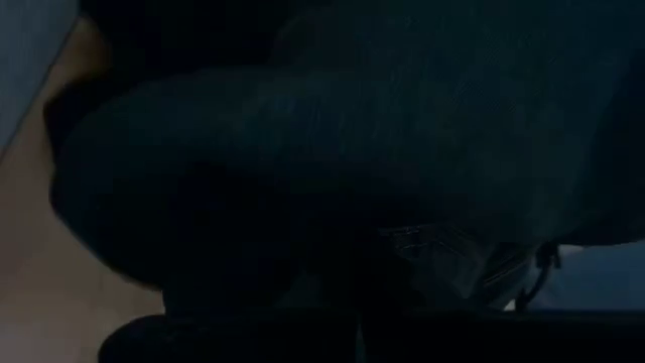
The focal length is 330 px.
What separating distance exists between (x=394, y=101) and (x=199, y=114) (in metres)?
0.059

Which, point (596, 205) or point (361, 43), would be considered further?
point (596, 205)

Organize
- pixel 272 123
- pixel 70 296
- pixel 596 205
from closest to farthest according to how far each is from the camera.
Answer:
pixel 272 123, pixel 596 205, pixel 70 296

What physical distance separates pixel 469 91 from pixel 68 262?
236 mm

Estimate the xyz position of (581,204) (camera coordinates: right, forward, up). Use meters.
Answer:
(0.100, 0.126, -0.008)

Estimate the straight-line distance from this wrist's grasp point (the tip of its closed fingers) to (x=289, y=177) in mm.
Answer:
31

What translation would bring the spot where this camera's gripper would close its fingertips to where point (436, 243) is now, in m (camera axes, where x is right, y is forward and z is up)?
(0.028, 0.001, -0.001)

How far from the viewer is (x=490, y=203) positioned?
4.42 inches

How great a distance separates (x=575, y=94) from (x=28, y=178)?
0.284 metres

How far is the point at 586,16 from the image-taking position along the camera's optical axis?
107 mm

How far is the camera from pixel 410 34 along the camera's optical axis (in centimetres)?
10.4

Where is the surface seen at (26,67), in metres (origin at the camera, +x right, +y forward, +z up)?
(-0.169, 0.184, 0.067)

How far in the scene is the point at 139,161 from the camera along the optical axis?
101 mm

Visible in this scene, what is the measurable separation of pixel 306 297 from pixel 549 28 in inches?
4.55

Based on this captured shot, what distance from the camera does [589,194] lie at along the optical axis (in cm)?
12.4

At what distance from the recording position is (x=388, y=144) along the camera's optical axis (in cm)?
10.1

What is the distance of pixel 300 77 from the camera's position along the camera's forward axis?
0.319 ft

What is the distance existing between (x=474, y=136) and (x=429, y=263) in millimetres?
45

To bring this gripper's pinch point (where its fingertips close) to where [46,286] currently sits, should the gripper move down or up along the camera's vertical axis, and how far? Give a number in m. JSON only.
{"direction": "down", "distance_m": 0.041}

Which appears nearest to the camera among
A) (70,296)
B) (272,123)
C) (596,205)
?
(272,123)

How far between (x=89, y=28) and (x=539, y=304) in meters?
0.485

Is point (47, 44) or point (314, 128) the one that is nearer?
point (314, 128)

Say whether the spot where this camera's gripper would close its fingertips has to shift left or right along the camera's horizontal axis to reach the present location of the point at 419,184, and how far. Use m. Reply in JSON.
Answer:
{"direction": "right", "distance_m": 0.020}

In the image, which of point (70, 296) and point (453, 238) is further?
point (70, 296)

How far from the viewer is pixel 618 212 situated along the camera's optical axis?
127mm

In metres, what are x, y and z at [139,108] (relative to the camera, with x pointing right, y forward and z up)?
(-0.057, 0.100, 0.024)

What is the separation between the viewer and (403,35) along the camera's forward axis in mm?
103
